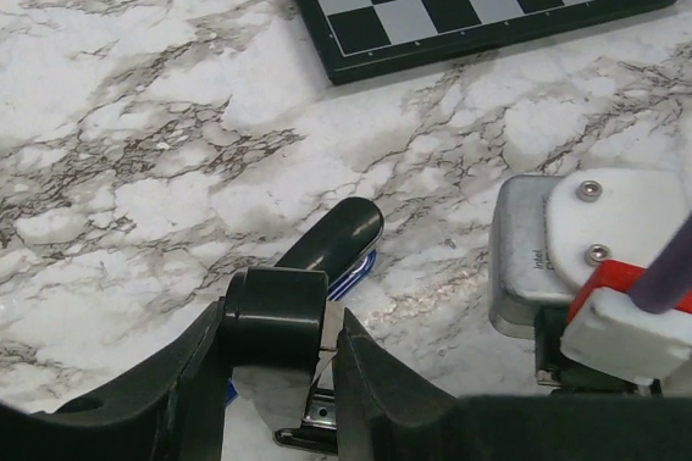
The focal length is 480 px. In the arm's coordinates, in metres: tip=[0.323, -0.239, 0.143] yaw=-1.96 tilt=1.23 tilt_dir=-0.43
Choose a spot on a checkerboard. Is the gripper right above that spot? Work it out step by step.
Checkerboard: pixel (378, 15)
Where the gripper would land: (284, 318)
Offset right in the picture ≈ 0.068 m
Offset up in the picture ≈ 0.239 m
Picture right, in the arm's axes = (cos(yaw), sin(yaw)) = (cos(-1.96), sin(-1.96)) = (-0.379, -0.925)
Picture up, in the arm's axes = (-sin(yaw), cos(yaw)) = (0.925, -0.379)
Move = offset right × picture right + offset up × picture up = 0.068 × (-0.379, -0.925) + 0.239 × (0.925, -0.379) = (0.195, -0.153) m
Goal = tip + move = (0.323, -0.239) + (0.195, -0.153) = (0.518, -0.392) m
Distance to move = √(0.195² + (-0.153)²) = 0.248 m
Lined up (within 0.02 m)? 0.248 ≥ 0.02, so no
